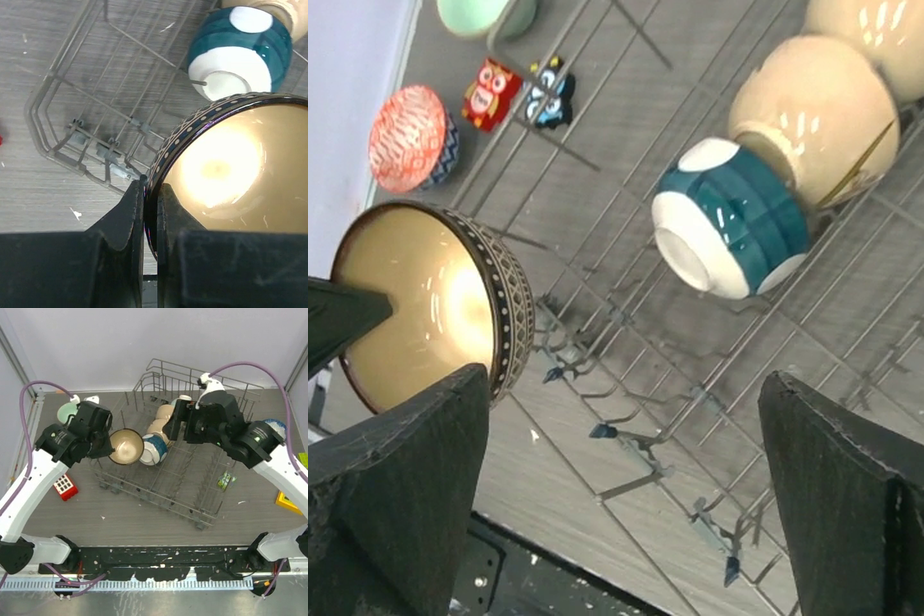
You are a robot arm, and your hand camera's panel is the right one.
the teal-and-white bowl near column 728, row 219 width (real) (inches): 4.0
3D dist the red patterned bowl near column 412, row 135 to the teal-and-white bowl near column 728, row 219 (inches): 16.2
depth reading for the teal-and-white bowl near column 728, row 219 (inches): 13.3
